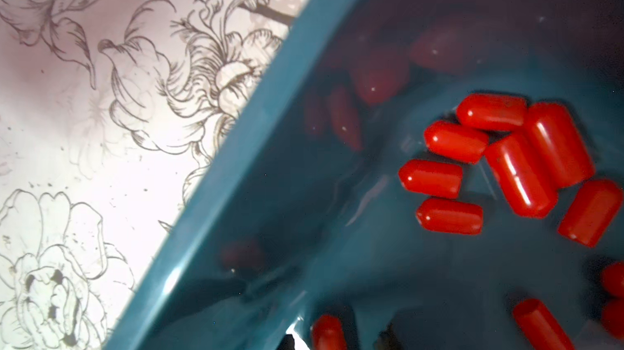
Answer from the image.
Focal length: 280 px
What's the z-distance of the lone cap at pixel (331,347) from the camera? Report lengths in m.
0.093 m

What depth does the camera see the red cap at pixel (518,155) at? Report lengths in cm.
7.9 cm

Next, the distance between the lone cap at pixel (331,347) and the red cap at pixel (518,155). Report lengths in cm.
8.1 cm

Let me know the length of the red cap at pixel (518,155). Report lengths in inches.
0.9 in

